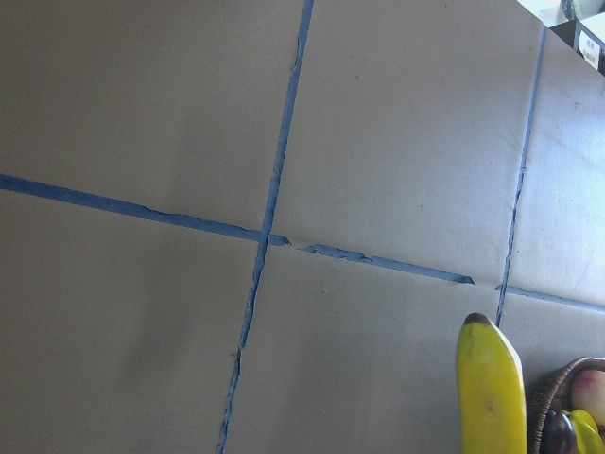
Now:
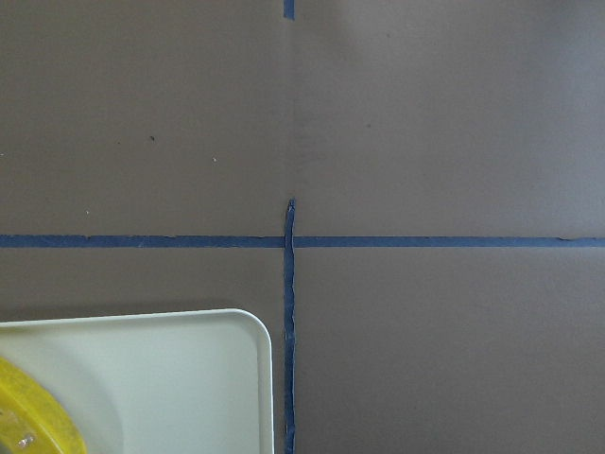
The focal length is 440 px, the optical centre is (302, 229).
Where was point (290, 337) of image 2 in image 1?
out of view
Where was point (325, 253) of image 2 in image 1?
out of view
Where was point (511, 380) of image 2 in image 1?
[11, 387]
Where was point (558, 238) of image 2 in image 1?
[143, 207]
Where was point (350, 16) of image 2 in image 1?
out of view
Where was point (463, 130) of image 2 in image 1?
[15, 17]
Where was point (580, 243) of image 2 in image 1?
[177, 221]
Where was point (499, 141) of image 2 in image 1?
[78, 53]
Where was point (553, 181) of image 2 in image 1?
[155, 132]
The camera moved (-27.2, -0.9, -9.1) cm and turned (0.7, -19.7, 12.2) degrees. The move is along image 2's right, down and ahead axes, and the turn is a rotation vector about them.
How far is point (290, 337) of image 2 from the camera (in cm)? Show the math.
Same point in image 1: out of view, so can't triangulate
Depth by eye ≈ 39.2 cm
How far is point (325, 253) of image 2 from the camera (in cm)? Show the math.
Same point in image 1: out of view, so can't triangulate
Depth by eye ≈ 40.4 cm
